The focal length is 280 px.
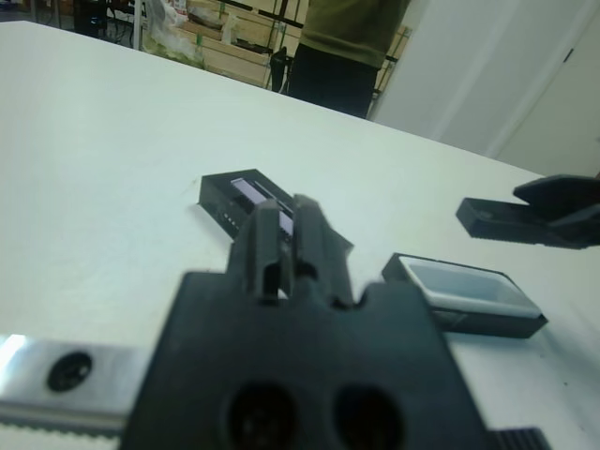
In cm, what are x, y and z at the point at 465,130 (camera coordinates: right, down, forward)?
(158.0, -84.8, 242.5)

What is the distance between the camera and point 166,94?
16.11 inches

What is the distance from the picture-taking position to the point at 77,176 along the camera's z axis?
0.215 m

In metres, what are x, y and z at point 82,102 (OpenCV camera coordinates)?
(-0.236, -0.144, 0.317)

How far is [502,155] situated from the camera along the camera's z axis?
242.7cm

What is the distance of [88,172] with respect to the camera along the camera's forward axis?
0.222 meters

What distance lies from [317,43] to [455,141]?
2080mm

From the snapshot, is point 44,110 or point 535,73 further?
point 535,73

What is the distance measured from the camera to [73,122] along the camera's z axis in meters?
0.278

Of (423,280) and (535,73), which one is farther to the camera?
(535,73)

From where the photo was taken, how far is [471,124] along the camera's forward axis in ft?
7.829

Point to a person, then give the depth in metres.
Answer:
(352,42), 0.941 metres

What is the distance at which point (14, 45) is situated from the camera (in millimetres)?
411

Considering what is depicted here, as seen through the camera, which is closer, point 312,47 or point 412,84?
point 312,47

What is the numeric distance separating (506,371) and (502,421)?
0.039 meters

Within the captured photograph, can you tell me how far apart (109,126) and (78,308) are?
8.98 inches

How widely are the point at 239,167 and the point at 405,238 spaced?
186 millimetres

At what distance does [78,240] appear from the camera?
16.9 cm
